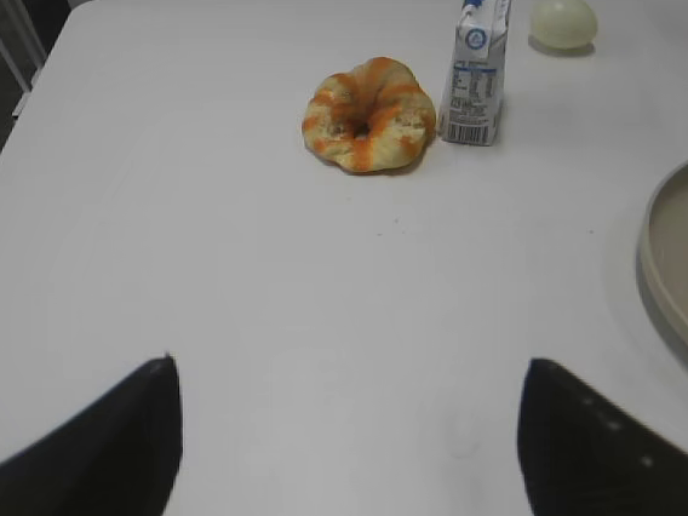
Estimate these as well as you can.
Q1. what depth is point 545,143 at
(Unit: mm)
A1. 473 mm

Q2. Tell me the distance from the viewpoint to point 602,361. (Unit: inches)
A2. 14.0 in

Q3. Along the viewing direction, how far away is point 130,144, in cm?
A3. 48.0 cm

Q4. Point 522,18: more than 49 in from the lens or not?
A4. Nope

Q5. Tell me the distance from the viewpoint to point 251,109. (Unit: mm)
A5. 505 mm

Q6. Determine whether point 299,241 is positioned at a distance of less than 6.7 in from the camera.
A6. Nope

